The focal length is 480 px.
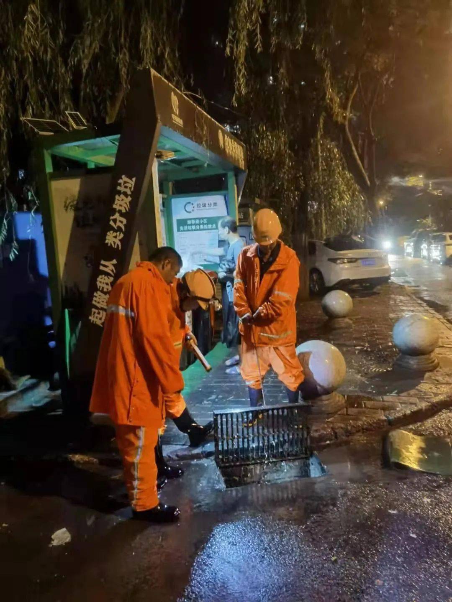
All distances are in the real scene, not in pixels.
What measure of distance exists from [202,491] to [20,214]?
447 centimetres

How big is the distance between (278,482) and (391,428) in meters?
1.56

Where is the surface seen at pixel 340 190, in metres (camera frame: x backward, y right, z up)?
(-12.23, 2.94, 2.84)

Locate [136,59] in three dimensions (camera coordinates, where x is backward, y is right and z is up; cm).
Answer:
(-681, -128, 345)

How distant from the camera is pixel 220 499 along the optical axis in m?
3.59

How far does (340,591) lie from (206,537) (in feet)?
3.02

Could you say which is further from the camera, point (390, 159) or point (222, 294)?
point (390, 159)

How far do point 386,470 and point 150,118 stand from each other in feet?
11.7

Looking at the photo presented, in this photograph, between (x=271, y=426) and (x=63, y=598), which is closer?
(x=63, y=598)

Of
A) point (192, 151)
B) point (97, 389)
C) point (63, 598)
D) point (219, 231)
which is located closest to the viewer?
point (63, 598)

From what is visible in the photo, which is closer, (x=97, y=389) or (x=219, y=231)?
(x=97, y=389)

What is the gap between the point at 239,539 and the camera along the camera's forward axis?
10.0 ft

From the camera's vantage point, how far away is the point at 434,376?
6.06 m

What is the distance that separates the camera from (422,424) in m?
4.81

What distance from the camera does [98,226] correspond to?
4.72m

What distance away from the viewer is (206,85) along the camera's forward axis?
870 centimetres

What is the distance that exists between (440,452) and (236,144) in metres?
4.97

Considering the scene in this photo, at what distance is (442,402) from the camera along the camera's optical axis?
206 inches

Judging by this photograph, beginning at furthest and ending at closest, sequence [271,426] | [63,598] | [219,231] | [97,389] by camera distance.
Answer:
1. [219,231]
2. [271,426]
3. [97,389]
4. [63,598]

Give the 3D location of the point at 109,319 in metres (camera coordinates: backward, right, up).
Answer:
(-3.16, -0.77, -0.12)

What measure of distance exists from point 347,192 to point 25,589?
11.7m

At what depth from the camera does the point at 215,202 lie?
7.54 meters

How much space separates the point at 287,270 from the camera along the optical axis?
451cm
